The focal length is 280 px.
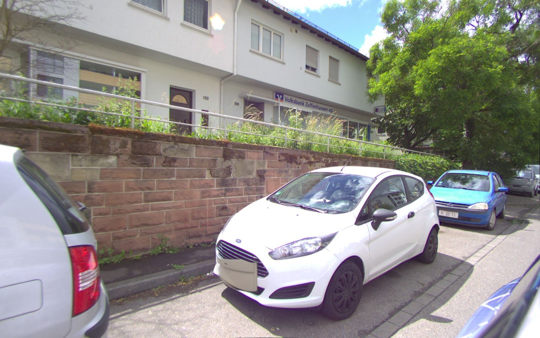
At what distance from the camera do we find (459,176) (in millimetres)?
8861

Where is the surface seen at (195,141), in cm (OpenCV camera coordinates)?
(-110, -36, 435)

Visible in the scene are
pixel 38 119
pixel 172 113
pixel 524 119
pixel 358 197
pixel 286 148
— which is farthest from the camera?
pixel 524 119

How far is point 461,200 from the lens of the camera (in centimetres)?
701

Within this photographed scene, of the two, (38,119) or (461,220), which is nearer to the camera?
(38,119)

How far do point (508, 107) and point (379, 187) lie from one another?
10721mm

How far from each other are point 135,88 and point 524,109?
13.8 m

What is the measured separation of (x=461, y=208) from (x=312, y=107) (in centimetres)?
943

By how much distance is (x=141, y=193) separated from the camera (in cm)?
383

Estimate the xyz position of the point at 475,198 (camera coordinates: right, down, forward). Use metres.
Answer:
(5.18, 0.79, 6.93)

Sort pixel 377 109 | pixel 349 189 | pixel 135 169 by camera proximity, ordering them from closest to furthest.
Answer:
pixel 135 169 < pixel 349 189 < pixel 377 109

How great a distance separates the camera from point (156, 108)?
32.4 ft

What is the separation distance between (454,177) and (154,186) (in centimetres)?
997

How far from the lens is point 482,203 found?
6.84m

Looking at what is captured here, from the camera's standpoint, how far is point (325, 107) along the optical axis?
53.5 ft

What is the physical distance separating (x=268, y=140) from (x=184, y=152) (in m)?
2.34

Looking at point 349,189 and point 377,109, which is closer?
point 349,189

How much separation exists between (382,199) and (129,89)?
4.52 meters

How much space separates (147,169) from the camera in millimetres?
3878

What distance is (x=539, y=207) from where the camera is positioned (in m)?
10.9

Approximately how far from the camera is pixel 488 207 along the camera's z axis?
6.76 m

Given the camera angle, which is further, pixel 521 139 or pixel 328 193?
pixel 521 139

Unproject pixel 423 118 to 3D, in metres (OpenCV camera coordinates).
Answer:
(12.06, -3.46, 21.37)
